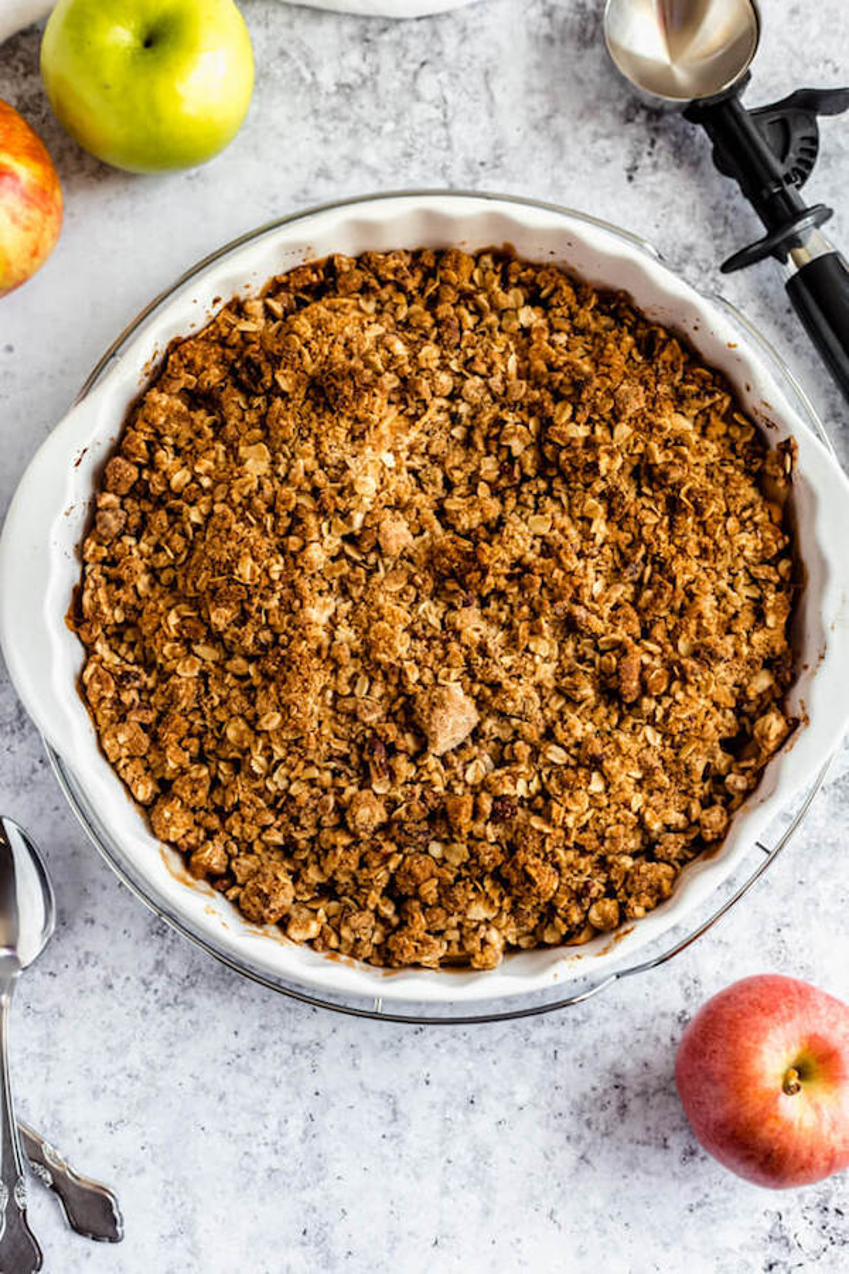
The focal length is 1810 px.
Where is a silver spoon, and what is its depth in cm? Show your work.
Position in the image: (74, 1191)
Opposite edges: (19, 1120), (119, 1242)
Span in pixels = sqrt((119 - 19)**2 + (1242 - 1120)**2) = 158 px
True span ~ 6.0 cm
Depth = focal length * true span / span in pixels = 1810 * 6.0 / 158 = 68.7 cm
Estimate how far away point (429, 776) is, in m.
0.62
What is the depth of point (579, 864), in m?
0.63
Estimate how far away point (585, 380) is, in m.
0.64
